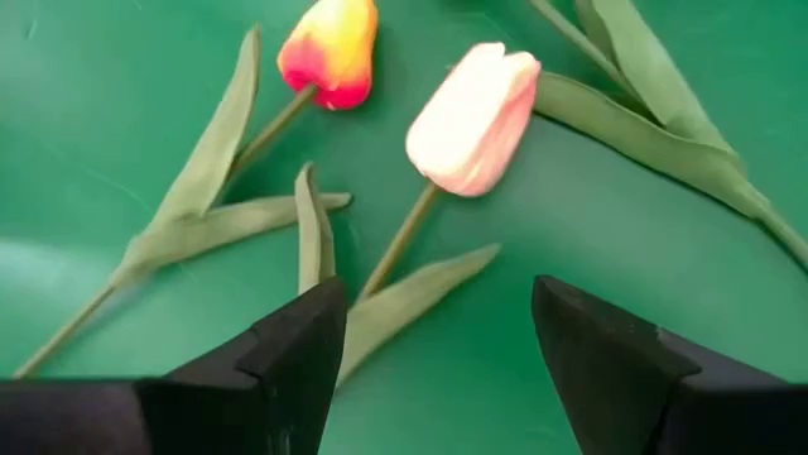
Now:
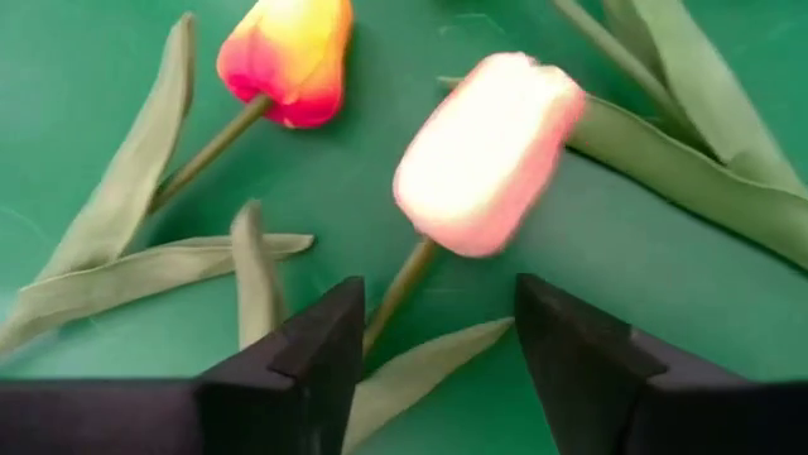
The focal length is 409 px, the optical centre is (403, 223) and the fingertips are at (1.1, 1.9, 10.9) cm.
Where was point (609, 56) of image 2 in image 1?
[579, 48]
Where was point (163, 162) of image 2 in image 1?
[239, 137]
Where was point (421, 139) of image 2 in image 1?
[425, 111]
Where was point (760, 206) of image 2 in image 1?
[689, 157]
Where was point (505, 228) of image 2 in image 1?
[490, 172]
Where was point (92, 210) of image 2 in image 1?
[186, 175]
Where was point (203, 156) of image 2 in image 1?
[268, 133]
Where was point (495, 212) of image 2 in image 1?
[480, 161]
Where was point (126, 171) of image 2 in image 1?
[211, 145]
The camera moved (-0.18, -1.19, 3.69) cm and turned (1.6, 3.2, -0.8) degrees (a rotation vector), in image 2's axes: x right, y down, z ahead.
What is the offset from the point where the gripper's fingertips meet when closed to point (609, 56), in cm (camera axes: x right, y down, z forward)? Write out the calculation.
Match in image 1: (579, 48)
Lens distortion: small
Without the rotation = (579, 48) rotated by (-1.6, -3.2, 0.8) degrees = (553, 67)
Shift in x = 553 − 609 = -56 px
Pixels from centre = 553 − 403 = 150 px
Depth = (focal length × move right − pixels from centre × move ahead) / shift = (409 × (-0.18) − 150 × 3.69) / (-56) = (-73.62 − 553.5) / (-56) = -627.12 / (-56) = 11.2 cm
Right of the camera = (x − centre x) × depth / focal length = (609 − 403) × 11.2 / 409 = 5.6 cm
Down from the camera = (y − centre y) × depth / focal length = (56 − 223) × 11.2 / 409 = -4.6 cm
Offset = (right, down, depth) − fingertips = (5.6, -4.6, 11.2) − (1.1, 1.9, 10.9) = (4.5, -6.5, 0.3) cm
If I closed now, would that point be between the fingertips? no
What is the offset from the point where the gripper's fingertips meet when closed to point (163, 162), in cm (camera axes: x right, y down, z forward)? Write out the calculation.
Match in image 1: (239, 137)
Lens distortion: small
Without the rotation = (239, 137) rotated by (-1.6, -3.2, 0.8) degrees = (214, 144)
Shift in x = 214 − 163 = 51 px
Pixels from centre = 214 − 403 = -189 px
Depth = (focal length × move right − pixels from centre × move ahead) / shift = (409 × (-0.18) − (-189) × 3.69) / 51 = (-73.62 − (-697.41)) / 51 = 623.79 / 51 = 12.2 cm
Right of the camera = (x − centre x) × depth / focal length = (163 − 403) × 12.2 / 409 = -7.2 cm
Down from the camera = (y − centre y) × depth / focal length = (162 − 223) × 12.2 / 409 = -1.8 cm
Offset = (right, down, depth) − fingertips = (-7.2, -1.8, 12.2) − (1.1, 1.9, 10.9) = (-8.3, -3.7, 1.3) cm
If I closed now, would that point be between the fingertips? no
